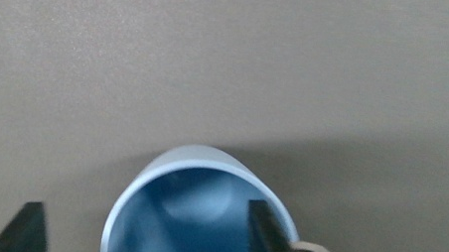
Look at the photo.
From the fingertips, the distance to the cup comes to 4.2 centimeters.
